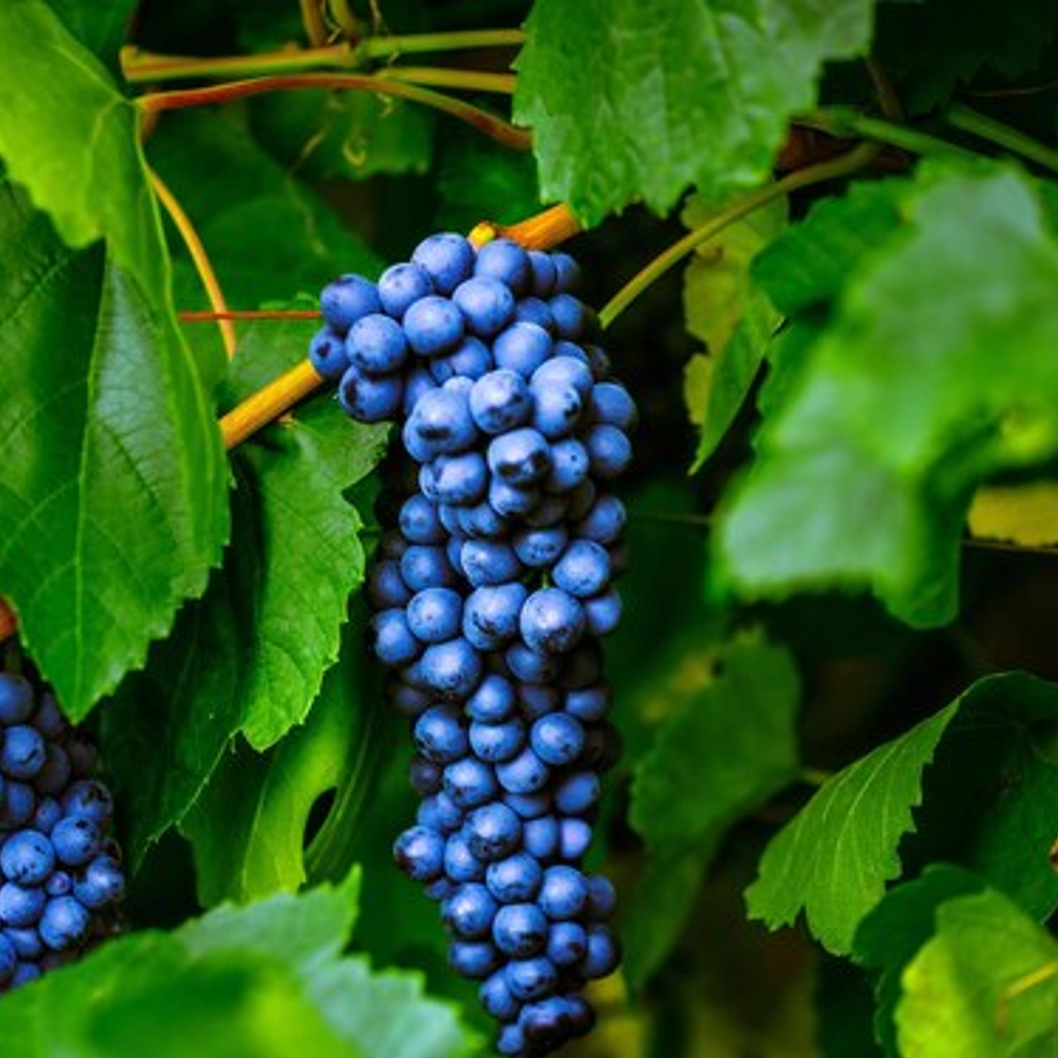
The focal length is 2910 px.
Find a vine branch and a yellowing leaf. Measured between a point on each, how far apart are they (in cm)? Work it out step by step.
Vine branch: pixel (312, 57), depth ≈ 75.3 cm
Yellowing leaf: pixel (1056, 513), depth ≈ 84.3 cm
Gap across the image ≈ 24.1 cm
Depth gap = 84.3 - 75.3 = 9.0 cm
Total distance = √(gap across the image² + depth gap²) = √(24.1² + 9.0²) = 25.7 cm
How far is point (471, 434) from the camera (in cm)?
65.0
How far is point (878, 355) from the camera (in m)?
0.532
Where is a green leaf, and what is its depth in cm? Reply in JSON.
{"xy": [963, 357], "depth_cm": 53.0}
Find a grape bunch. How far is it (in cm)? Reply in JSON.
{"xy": [499, 603], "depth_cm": 65.9}
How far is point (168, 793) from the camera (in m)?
0.706
